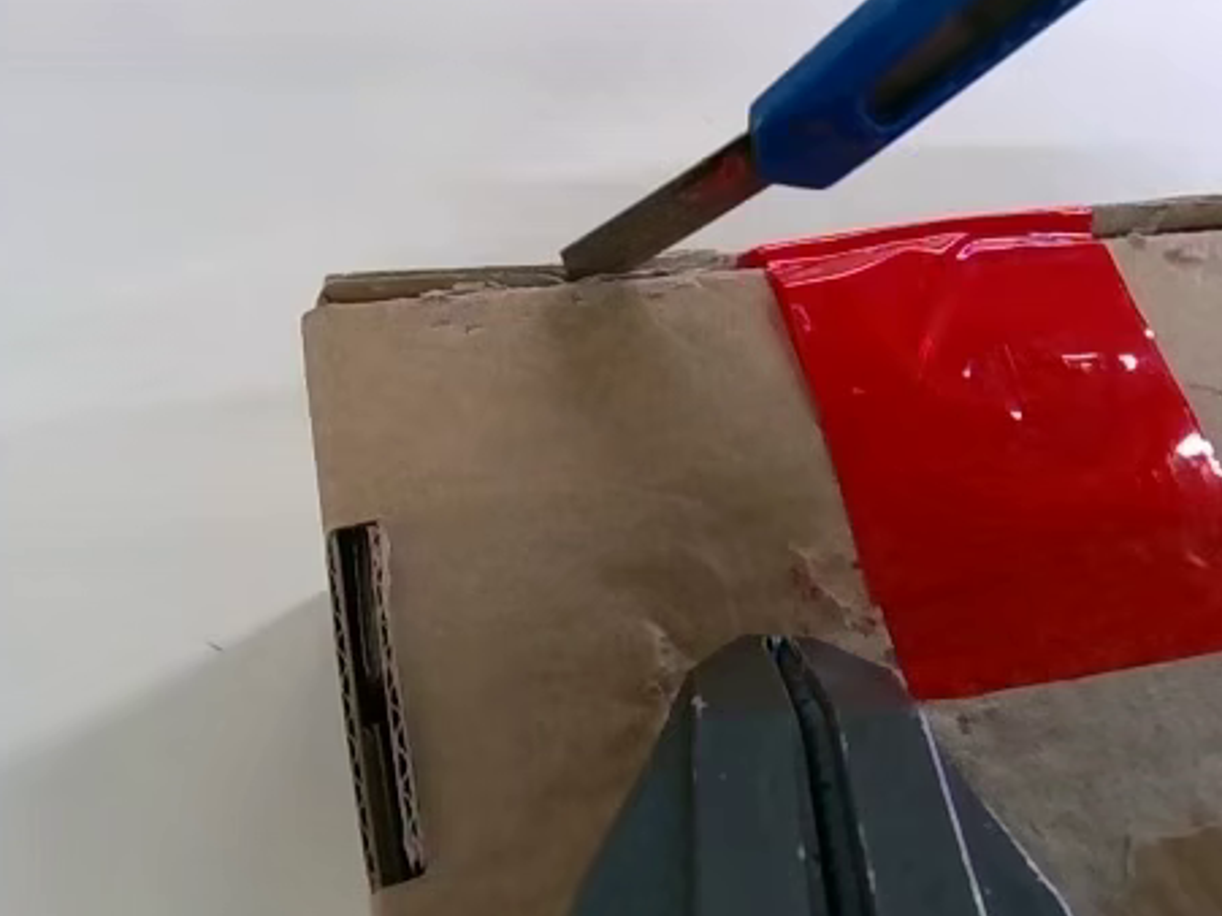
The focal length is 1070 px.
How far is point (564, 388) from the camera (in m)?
0.116
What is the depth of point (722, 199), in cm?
11.5
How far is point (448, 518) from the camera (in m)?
0.108
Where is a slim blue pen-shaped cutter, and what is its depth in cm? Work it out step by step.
Location: (917, 63)
Edge pixels: (827, 36), (897, 136)
Span in pixels = √((897 − 827)² + (136 − 36)²) = 122 px
Real span ≈ 1.1 cm
Distance = focal length × real span / span in pixels = 1070 × 1.1 / 122 = 9.6 cm
